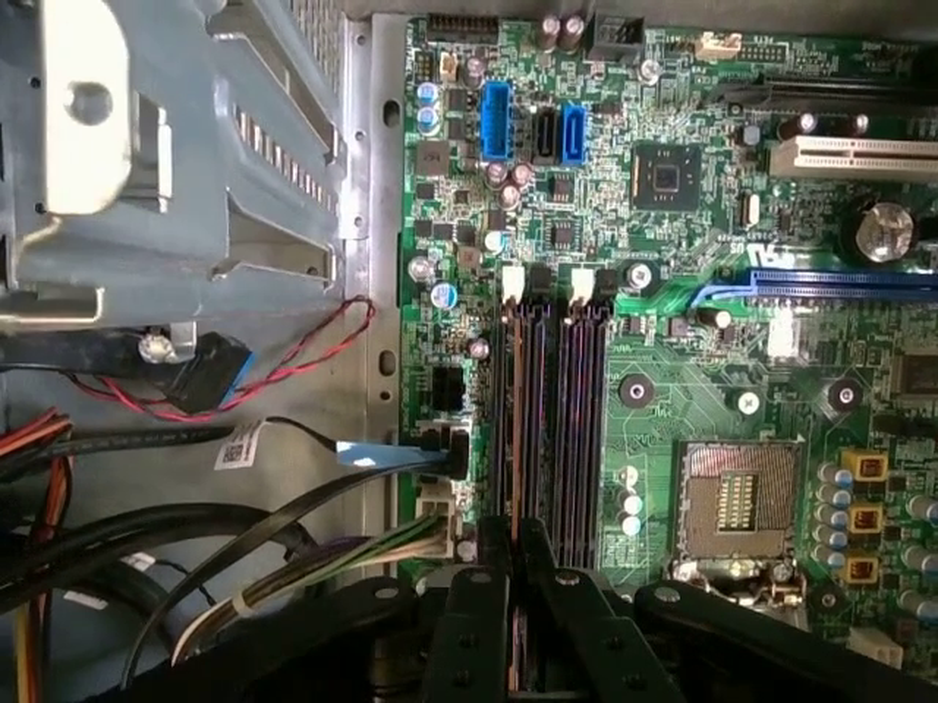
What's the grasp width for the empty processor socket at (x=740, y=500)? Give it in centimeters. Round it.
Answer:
Probably around 4 cm.
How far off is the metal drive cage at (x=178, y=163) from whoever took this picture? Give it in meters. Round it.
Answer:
Approximately 0.07 m.
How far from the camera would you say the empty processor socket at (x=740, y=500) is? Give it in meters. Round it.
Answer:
Depth: 0.20 m.
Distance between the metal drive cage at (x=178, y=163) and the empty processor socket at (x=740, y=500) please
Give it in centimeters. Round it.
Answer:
About 20 cm.
